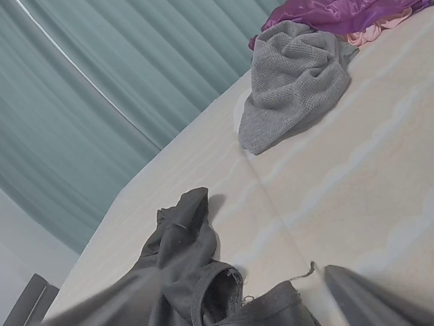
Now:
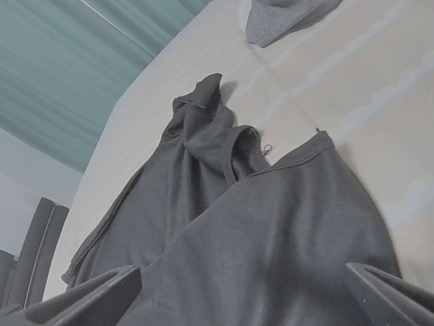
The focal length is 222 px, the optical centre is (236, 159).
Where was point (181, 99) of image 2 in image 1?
[164, 212]
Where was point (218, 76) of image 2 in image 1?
[203, 191]
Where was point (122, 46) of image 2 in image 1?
[132, 136]
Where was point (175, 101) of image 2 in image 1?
[159, 212]
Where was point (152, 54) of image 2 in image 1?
[158, 147]
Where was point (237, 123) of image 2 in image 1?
[219, 253]
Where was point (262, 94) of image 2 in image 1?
[250, 218]
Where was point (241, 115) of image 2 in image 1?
[225, 241]
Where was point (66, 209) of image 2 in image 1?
[55, 291]
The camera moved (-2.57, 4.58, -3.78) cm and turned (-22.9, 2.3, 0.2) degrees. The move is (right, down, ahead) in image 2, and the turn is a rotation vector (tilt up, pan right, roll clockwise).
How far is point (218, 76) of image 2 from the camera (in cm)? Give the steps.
In image 1: (203, 191)
Lens distortion: small
With the camera's turn undone = (203, 191) rotated by (22.9, -2.3, -0.2) degrees = (193, 101)
Disparity in x = 193 − 218 = -25 px
Pixels from centre = 193 − 236 = -43 px
Depth = (focal length × move right − pixels from centre × move ahead) ÷ disparity = (222 × (-2.57) − (-43) × (-3.78)) ÷ (-25) = (-570.54 − 162.54) ÷ (-25) = -733.08 ÷ (-25) = 29.3 cm
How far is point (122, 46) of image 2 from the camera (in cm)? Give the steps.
In image 1: (132, 136)
Lens distortion: too large to triangulate
Depth by eye ≈ 137.4 cm
